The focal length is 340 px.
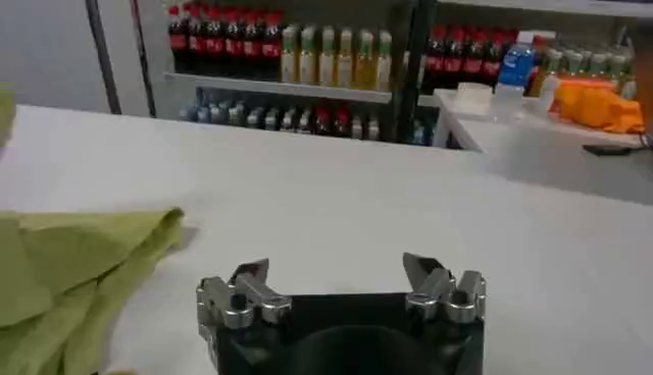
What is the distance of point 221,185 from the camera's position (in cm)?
45.3

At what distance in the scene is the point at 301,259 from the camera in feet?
1.104

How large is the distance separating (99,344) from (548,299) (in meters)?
0.372

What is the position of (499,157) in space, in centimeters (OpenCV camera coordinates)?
(31.3, -6.8, 62.3)

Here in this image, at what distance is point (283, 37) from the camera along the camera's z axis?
1.256m

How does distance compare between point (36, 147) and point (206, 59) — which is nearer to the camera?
point (36, 147)

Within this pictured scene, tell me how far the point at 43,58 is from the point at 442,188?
240.7cm

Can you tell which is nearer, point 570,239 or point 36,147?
point 570,239

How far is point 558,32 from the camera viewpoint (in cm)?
141.2

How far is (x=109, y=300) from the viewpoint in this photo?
0.269 meters

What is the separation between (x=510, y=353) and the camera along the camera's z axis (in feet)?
0.846

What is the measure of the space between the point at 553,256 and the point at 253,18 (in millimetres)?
1258

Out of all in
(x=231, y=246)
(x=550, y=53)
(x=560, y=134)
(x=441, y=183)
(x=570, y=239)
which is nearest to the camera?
(x=231, y=246)

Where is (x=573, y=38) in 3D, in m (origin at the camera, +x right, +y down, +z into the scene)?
(1.040, -0.665, 1.427)

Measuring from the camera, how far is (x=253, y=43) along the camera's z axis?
1.258 m

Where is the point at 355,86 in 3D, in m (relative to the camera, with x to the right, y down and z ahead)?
(0.097, -0.417, 1.306)

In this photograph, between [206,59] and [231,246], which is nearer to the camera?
[231,246]

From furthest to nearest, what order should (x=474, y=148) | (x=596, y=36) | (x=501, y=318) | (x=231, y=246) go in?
(x=596, y=36)
(x=474, y=148)
(x=231, y=246)
(x=501, y=318)

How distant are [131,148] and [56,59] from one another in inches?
77.17

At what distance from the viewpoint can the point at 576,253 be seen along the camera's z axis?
377mm

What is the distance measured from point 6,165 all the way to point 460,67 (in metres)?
1.289

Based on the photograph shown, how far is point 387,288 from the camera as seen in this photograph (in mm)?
309

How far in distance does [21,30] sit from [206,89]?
1210 mm
